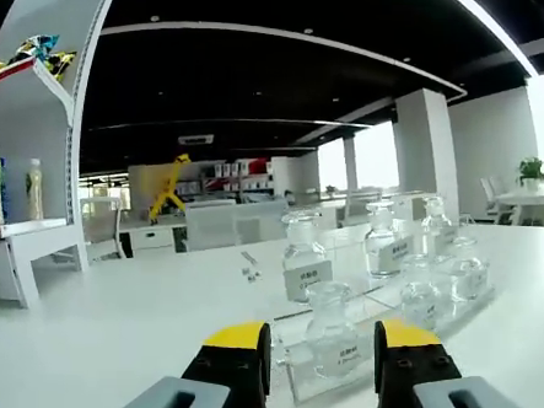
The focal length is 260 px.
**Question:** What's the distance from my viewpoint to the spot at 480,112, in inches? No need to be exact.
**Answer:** 144 inches

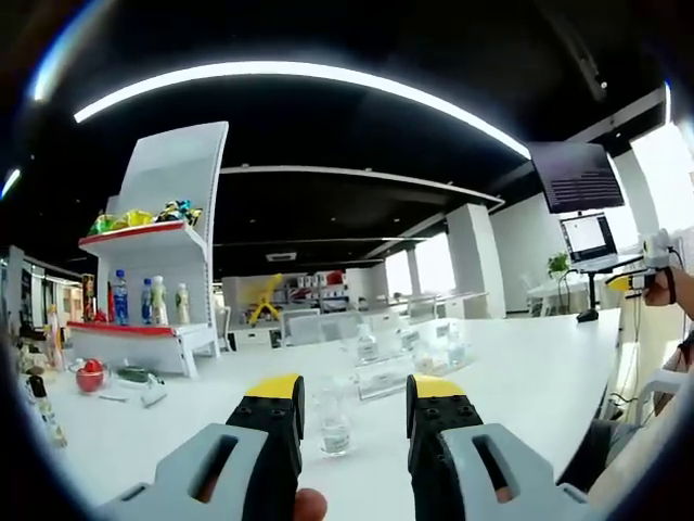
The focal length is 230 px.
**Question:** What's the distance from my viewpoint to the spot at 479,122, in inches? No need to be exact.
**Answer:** 73 inches

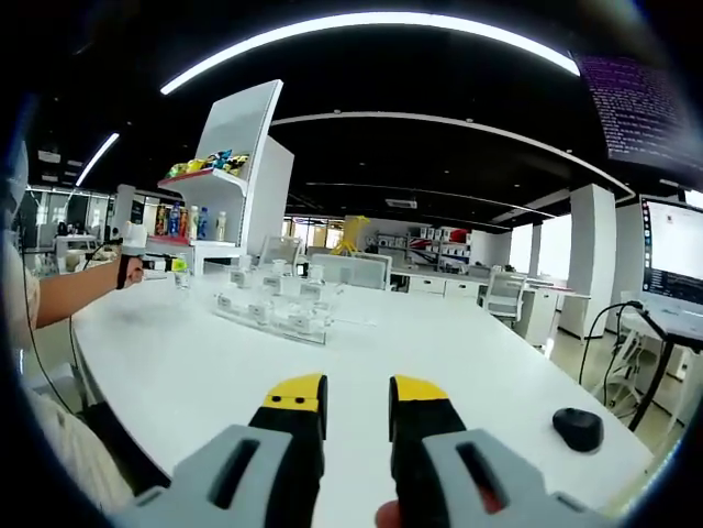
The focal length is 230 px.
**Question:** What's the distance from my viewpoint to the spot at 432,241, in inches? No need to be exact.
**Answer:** 209 inches

